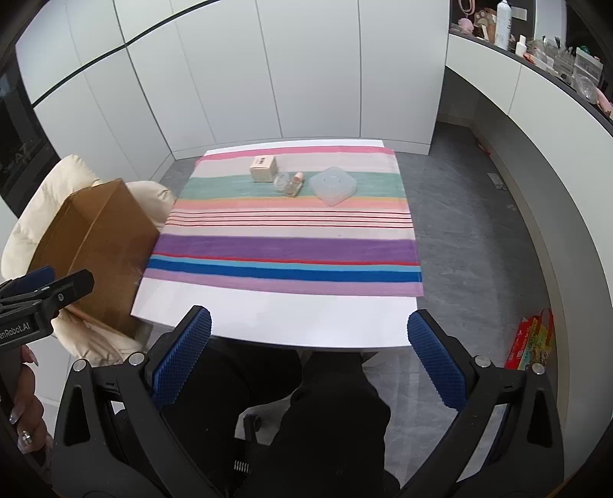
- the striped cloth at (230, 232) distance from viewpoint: 471 mm
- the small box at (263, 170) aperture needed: 65 mm
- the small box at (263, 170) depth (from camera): 519 mm
